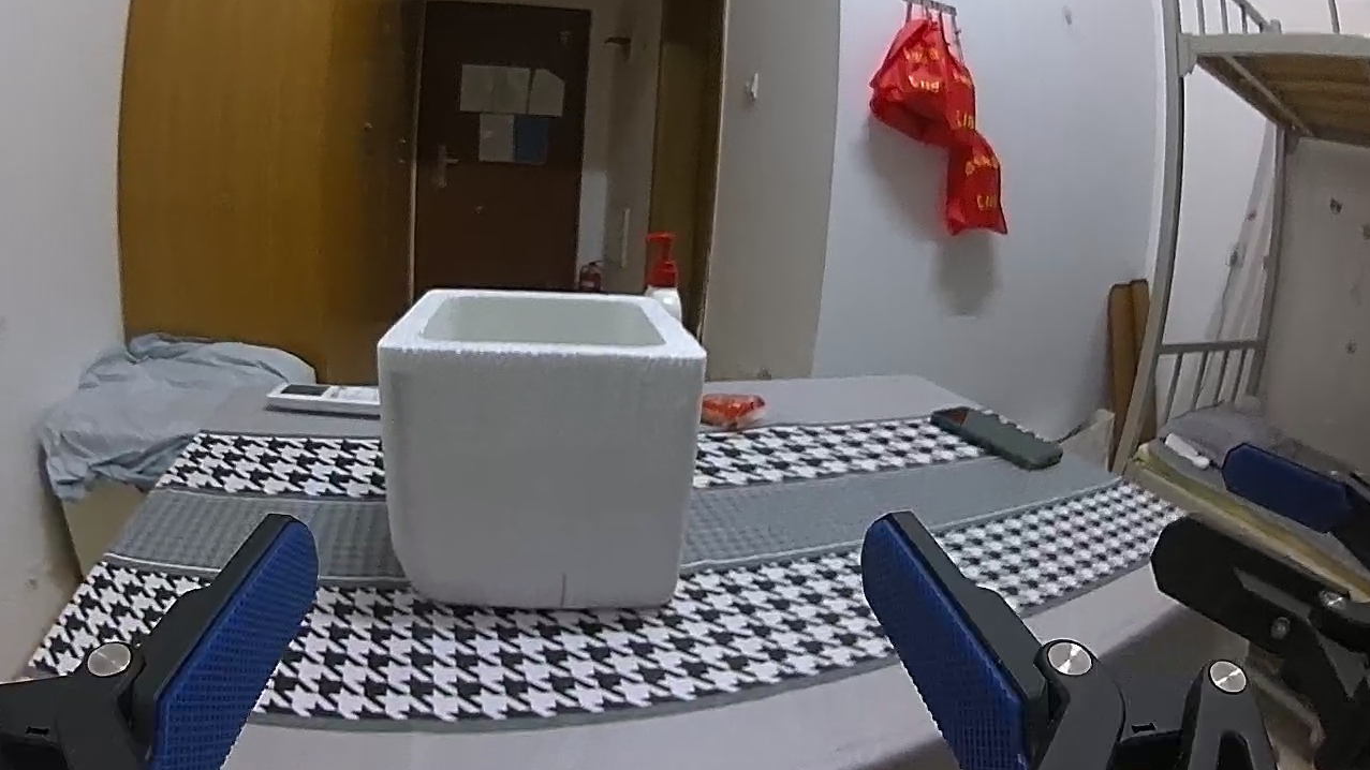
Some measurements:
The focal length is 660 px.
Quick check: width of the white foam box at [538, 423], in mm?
170 millimetres
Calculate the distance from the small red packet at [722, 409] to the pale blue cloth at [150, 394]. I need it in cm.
123.5 centimetres
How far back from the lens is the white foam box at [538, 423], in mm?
344 millimetres
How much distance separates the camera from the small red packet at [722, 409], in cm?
68.9 centimetres
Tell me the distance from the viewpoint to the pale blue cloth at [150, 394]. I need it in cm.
122.7 centimetres
